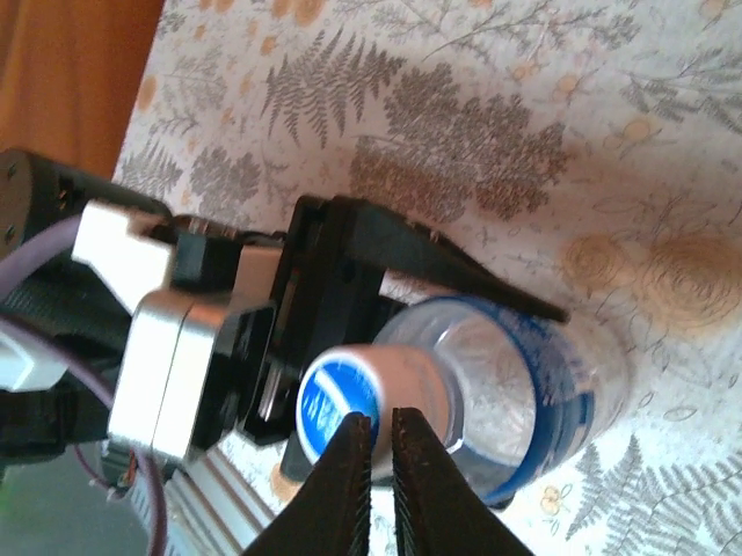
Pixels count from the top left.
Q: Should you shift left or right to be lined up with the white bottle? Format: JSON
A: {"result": "right"}
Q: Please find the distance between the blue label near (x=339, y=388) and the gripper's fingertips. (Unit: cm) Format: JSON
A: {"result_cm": 1.4}
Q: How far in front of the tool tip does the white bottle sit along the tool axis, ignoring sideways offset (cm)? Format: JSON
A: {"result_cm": 2.3}
